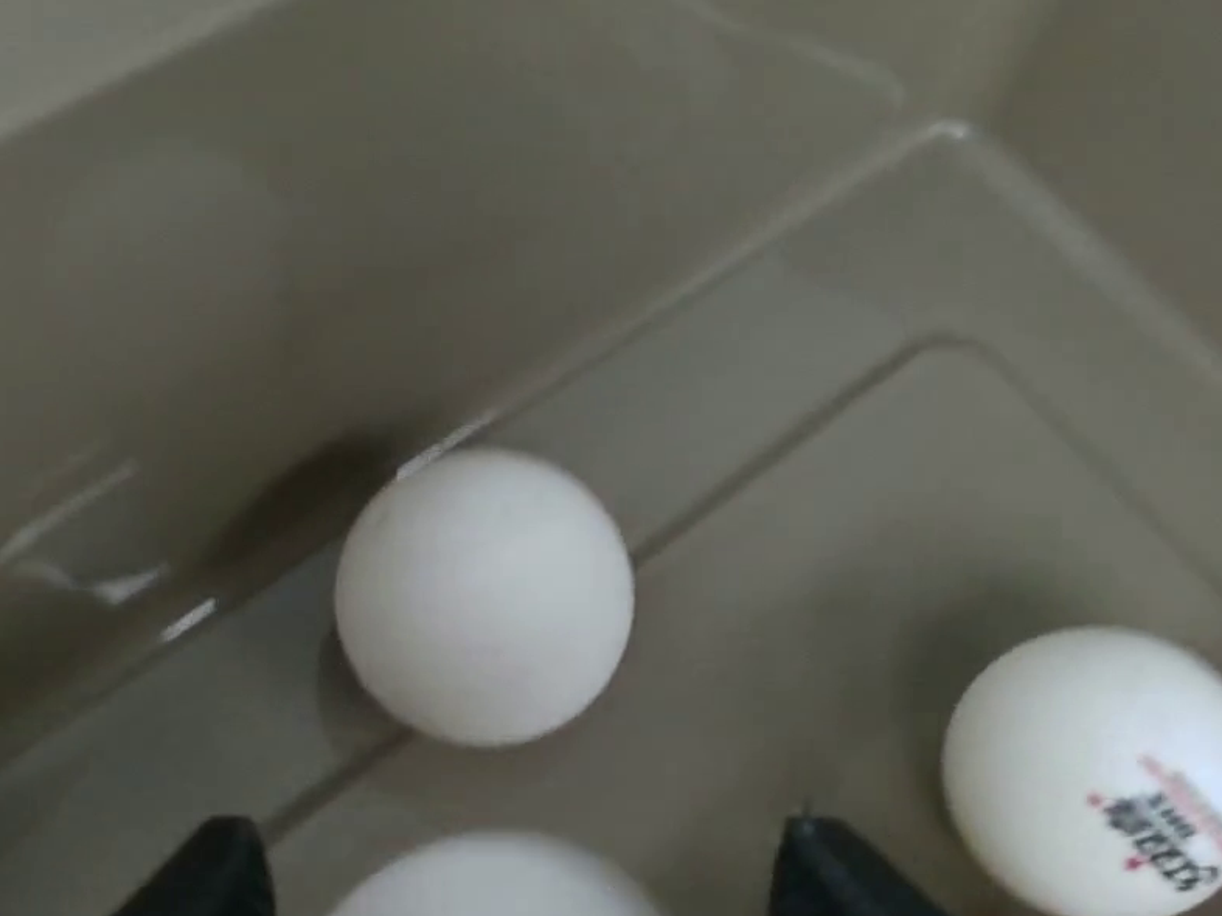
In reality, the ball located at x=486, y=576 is 4.0 centimetres wide.
